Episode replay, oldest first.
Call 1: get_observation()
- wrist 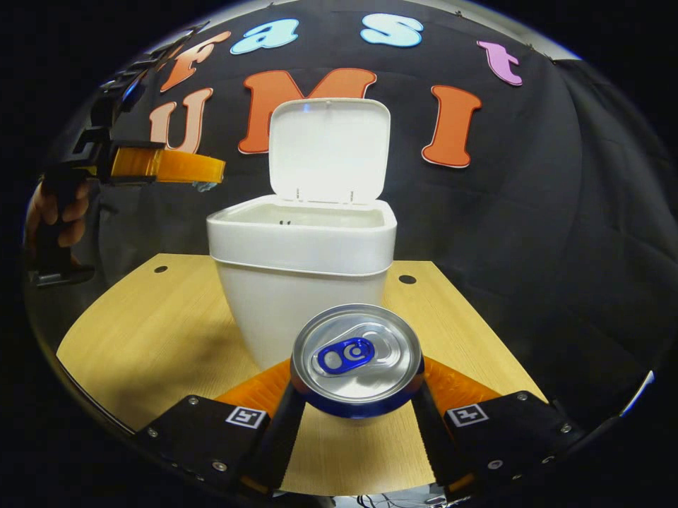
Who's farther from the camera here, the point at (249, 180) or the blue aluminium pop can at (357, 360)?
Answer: the point at (249, 180)
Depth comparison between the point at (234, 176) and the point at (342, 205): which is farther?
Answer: the point at (234, 176)
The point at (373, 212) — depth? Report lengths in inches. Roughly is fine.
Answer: 13 in
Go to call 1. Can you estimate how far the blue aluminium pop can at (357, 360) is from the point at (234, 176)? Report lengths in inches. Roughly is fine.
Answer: 26 in
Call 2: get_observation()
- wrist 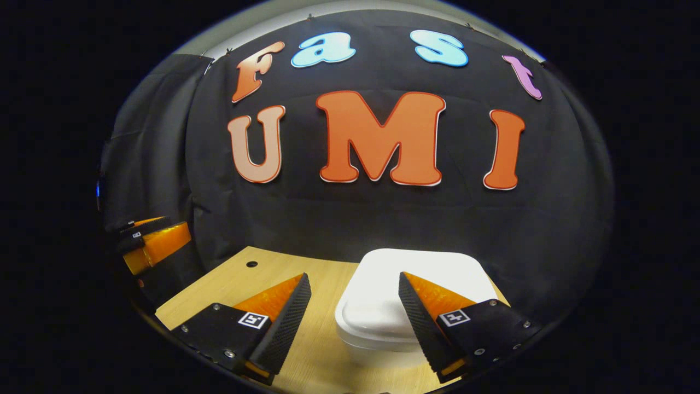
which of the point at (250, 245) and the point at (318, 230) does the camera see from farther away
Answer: the point at (250, 245)
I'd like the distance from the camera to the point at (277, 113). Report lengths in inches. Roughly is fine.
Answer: 18 in
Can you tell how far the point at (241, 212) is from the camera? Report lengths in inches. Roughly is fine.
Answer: 27 in
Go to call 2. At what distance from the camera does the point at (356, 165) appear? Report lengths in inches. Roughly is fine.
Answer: 19 in
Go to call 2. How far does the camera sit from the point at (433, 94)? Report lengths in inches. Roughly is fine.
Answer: 14 in
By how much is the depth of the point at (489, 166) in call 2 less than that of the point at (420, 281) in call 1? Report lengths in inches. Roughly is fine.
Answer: 10 in
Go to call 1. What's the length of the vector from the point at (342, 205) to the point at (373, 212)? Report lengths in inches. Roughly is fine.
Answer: 2 in
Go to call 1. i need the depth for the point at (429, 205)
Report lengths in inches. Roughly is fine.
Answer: 24 in
